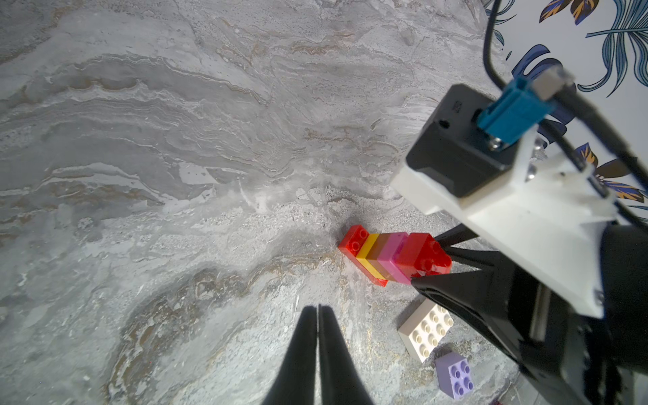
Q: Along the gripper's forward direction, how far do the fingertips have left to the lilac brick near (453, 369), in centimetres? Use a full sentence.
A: The gripper's remaining advance to be level with the lilac brick near (453, 369) is 8.4 centimetres.
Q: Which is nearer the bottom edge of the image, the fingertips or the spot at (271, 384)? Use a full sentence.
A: The spot at (271, 384) is nearer the bottom of the image than the fingertips.
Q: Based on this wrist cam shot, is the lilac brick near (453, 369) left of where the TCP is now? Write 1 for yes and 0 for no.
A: 0
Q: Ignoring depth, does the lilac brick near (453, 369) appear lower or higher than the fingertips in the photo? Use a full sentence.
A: In the photo, the lilac brick near (453, 369) appears lower than the fingertips.
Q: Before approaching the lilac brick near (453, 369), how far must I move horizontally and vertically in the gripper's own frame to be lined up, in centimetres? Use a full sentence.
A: The gripper should go 15.6 centimetres to the right and 20.1 centimetres down.
